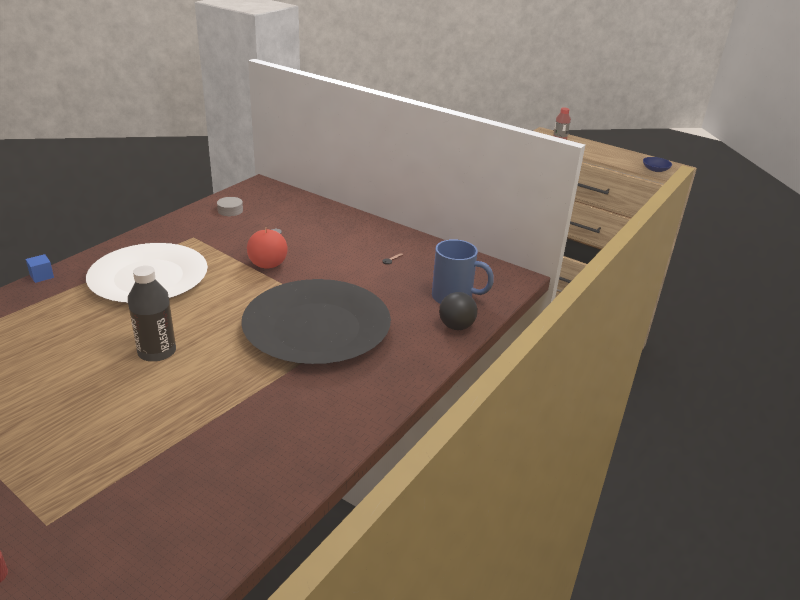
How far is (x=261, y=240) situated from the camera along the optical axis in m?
1.33

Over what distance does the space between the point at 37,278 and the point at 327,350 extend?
55.4 cm

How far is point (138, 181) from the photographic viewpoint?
12.752ft

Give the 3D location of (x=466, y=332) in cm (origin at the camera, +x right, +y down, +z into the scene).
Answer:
(11.2, 5.5, 122.7)

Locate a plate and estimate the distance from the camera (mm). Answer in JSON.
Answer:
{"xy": [316, 321], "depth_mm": 1225}

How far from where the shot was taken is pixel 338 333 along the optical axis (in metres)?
1.20

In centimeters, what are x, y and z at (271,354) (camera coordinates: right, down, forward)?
(-19.7, 8.3, 111.5)

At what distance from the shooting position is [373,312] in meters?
1.24

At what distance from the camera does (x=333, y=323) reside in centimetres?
122.3

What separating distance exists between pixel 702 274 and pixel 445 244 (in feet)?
7.99

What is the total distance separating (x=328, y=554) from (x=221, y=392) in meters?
0.59

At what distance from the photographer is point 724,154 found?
15.289 ft

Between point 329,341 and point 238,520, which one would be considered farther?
point 329,341

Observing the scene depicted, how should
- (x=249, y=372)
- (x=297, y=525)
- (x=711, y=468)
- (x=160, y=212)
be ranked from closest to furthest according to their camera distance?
(x=297, y=525) < (x=249, y=372) < (x=711, y=468) < (x=160, y=212)

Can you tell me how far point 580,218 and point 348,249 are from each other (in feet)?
4.46

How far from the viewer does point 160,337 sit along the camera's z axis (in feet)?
3.62

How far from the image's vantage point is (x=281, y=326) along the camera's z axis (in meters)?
1.21

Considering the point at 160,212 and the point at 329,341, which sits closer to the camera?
the point at 329,341

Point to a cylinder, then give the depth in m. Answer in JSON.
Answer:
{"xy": [230, 206], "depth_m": 1.534}
